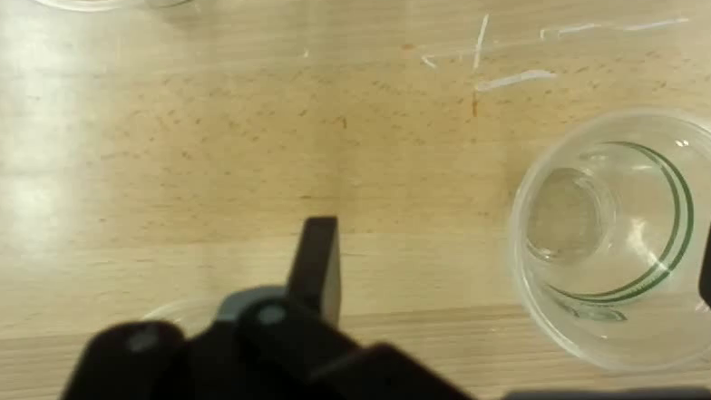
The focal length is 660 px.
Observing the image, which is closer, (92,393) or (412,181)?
(92,393)

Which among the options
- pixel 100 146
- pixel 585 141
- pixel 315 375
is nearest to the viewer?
pixel 315 375

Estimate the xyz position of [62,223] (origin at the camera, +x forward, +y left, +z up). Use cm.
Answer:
(35.3, 14.7, -1.2)

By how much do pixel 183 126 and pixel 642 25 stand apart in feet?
0.789

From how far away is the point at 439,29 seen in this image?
13.20 inches

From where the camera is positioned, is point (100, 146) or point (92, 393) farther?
point (100, 146)

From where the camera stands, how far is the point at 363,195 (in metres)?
0.343

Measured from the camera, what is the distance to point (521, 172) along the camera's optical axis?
33.8 cm

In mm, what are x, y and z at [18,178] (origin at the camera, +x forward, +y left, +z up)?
(353, 168, 11)

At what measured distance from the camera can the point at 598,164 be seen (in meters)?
0.331

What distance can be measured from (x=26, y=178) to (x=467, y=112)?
0.225 metres

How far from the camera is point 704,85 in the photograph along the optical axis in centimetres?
32.9

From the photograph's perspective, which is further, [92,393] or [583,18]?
[583,18]

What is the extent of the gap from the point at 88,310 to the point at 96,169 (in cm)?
7.3

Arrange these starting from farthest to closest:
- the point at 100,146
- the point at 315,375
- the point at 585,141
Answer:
the point at 100,146 → the point at 585,141 → the point at 315,375

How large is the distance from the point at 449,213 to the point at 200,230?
128mm

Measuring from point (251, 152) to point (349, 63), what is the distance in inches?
2.65

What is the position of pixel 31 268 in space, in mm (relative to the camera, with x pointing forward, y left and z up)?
(355, 163, -35)

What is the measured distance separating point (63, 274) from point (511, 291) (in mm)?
230

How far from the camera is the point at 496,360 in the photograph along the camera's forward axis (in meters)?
0.345

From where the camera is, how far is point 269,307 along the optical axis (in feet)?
0.380

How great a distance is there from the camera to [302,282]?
13.0cm

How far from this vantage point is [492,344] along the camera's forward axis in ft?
1.129
